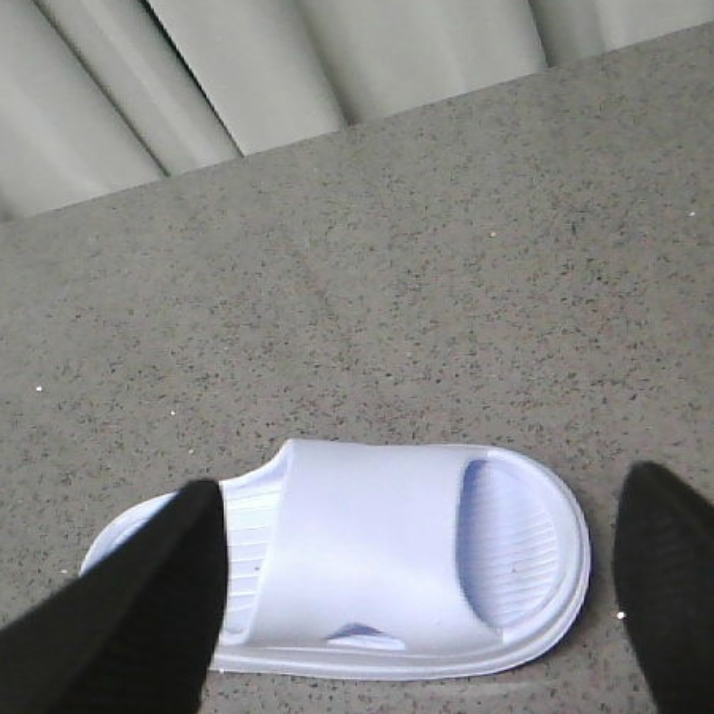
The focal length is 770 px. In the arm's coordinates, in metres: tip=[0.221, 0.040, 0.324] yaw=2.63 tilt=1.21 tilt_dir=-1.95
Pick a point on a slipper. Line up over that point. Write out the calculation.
Slipper: pixel (387, 562)
Where the gripper would land: below the picture
Offset right in the picture: about -0.072 m
Offset up in the picture: about 0.093 m
Picture right, in the arm's axes = (cos(yaw), sin(yaw)) = (cos(2.63), sin(2.63)) = (-0.872, 0.490)
Picture up, in the arm's axes = (-sin(yaw), cos(yaw)) = (-0.490, -0.872)
Move = offset right * picture right + offset up * picture up = -0.072 * (-0.872, 0.490) + 0.093 * (-0.490, -0.872) = (0.017, -0.116) m
Target = tip + move = (0.221, 0.040) + (0.017, -0.116) = (0.238, -0.076) m
Length of the move = sqrt(0.017^2 + (-0.116)^2) = 0.117 m
Lined up before moving (within 0.02 m)? 0.117 >= 0.02, so no
